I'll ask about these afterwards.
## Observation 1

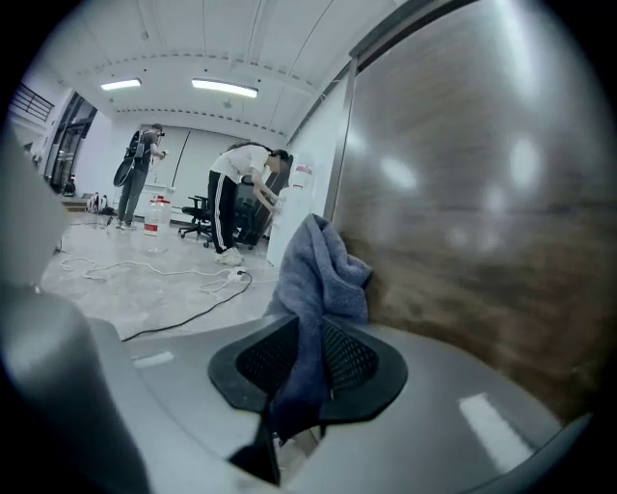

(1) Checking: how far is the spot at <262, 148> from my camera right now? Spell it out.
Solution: forty-two inches
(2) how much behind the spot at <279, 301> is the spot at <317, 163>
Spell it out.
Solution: fifty-six inches
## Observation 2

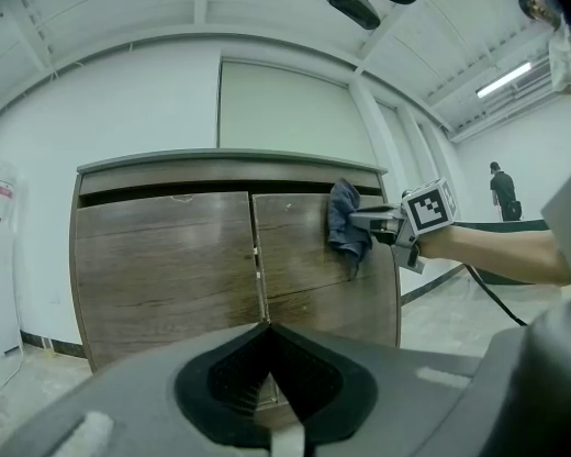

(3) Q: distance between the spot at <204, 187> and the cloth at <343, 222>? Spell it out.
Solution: eleven inches
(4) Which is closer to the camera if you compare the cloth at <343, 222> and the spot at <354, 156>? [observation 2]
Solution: the cloth at <343, 222>
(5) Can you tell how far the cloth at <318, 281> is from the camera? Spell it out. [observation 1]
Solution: four inches
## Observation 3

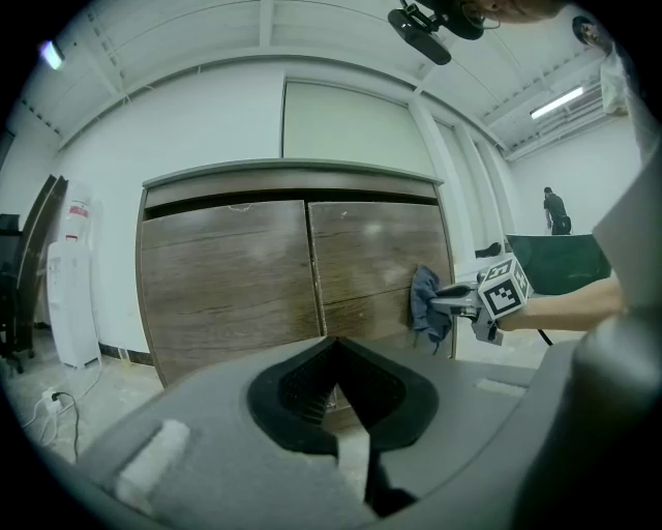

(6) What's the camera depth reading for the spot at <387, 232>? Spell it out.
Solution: thirteen inches
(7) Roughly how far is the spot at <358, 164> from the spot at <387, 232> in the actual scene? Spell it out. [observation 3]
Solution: seven inches
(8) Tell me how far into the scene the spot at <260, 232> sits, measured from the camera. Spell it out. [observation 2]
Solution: twelve inches
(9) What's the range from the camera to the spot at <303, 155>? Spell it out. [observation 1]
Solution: fifty-four inches
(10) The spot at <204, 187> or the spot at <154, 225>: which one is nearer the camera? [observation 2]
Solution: the spot at <154, 225>
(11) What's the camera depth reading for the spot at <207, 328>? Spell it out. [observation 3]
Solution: nine inches
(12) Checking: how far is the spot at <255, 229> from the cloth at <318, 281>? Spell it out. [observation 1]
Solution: ninety-two inches
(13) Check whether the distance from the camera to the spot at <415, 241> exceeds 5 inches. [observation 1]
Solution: no
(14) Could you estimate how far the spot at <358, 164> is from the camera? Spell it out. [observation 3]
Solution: twelve inches
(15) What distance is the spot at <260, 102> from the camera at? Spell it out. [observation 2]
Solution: forty-nine inches
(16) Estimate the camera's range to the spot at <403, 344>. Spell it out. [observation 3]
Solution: thirteen inches
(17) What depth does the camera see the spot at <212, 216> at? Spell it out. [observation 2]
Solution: eleven inches
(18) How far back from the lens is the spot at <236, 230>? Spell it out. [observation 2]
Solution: eleven inches
